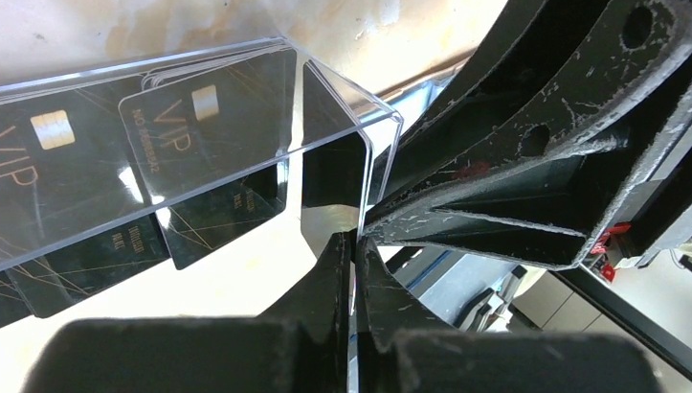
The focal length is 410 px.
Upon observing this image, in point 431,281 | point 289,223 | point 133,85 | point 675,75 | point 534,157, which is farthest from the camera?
point 431,281

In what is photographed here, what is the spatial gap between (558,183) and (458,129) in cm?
3.6

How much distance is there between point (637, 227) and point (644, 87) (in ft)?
0.238

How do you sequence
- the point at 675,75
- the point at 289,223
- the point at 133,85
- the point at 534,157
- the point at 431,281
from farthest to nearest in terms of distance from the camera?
the point at 431,281
the point at 289,223
the point at 133,85
the point at 534,157
the point at 675,75

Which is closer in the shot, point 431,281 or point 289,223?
point 289,223

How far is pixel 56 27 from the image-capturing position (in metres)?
0.110

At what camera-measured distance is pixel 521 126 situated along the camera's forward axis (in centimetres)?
10.8

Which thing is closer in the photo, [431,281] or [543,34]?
[543,34]

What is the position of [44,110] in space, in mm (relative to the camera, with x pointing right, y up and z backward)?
(-83, 24, -114)

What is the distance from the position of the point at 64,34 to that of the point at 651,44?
13.9cm

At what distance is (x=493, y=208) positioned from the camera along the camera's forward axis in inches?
5.30

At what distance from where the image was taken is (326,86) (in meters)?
0.140

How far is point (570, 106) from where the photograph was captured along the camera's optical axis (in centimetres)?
9.5

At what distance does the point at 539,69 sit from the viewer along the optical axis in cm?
12.6

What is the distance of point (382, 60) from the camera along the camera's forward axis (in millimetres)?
206

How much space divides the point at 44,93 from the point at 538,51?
141 mm

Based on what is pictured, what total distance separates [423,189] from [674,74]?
2.75 inches

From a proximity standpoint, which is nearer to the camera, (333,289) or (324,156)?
(333,289)

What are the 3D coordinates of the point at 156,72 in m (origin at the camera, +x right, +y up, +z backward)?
(-0.060, 0.039, -0.130)

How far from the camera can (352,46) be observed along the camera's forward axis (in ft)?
0.611

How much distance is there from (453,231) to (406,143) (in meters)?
0.037

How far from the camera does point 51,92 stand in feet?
0.376

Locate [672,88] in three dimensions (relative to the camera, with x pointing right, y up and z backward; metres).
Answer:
(0.065, 0.022, -0.081)
